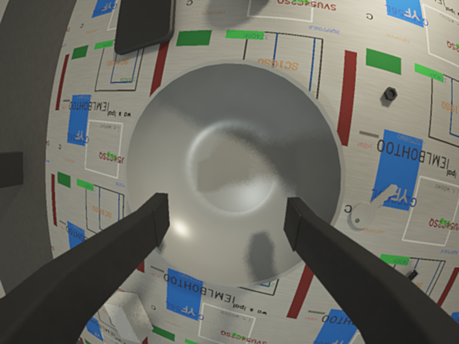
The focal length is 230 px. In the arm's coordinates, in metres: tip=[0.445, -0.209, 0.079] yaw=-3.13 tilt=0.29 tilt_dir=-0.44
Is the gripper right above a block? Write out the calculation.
Block: at (128, 316)
Where the gripper would land: (242, 197)
Gap right in the image ≈ -0.115 m
Gap up in the image ≈ -0.147 m
Image right, in the arm's axes = (cos(yaw), sin(yaw)) = (cos(-3.13), sin(-3.13)) = (-1.000, -0.012)
Image up, in the arm's axes = (-sin(yaw), cos(yaw)) = (0.012, -1.000)
Move = gap right · image right + gap up · image up = -0.115 · (-1.000, -0.012) + (-0.147) · (0.012, -1.000) = (0.113, 0.148) m
Goal = tip + move = (0.445, -0.209) + (0.113, 0.148) = (0.558, -0.061) m
Distance to move = √(0.113² + 0.148²) = 0.186 m
Lined up (within 0.02 m)? 0.186 ≥ 0.02, so no
